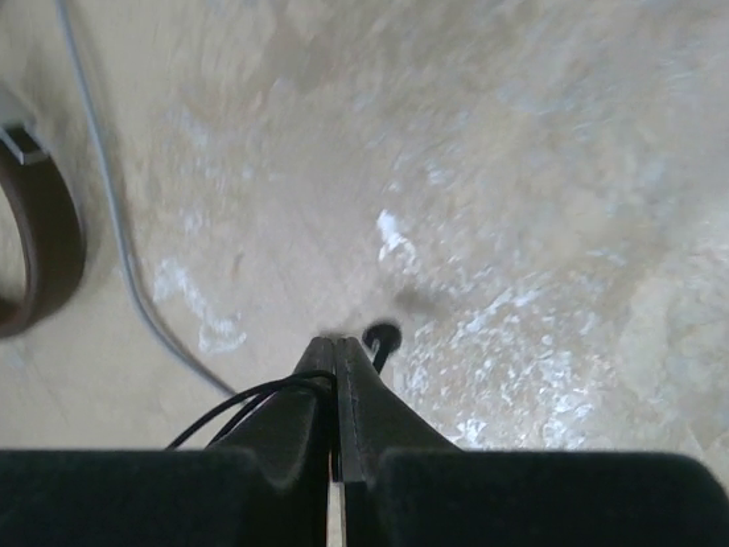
Prompt: What depth does the camera see pixel (89, 330) at? Don't use digits.
Response: thirty-three centimetres

Prompt: Does pixel (528, 432) lie farther from the camera than pixel (128, 214)? Write 1 for yes and 0 for no.
Response: 0

Prompt: Which is nearer to the camera, would you say: pixel (709, 235) or pixel (532, 324)?
Response: pixel (709, 235)

Prompt: How far into the scene is pixel (542, 401), counting from the camera? Don't use digits.
Response: twenty-four centimetres

Prompt: Estimate the camera's range to pixel (630, 404). Don't use digits.
Response: twenty-three centimetres

Prompt: How far apart, point to point, are pixel (630, 404) and pixel (542, 401)? Don't use digits.
Response: three centimetres

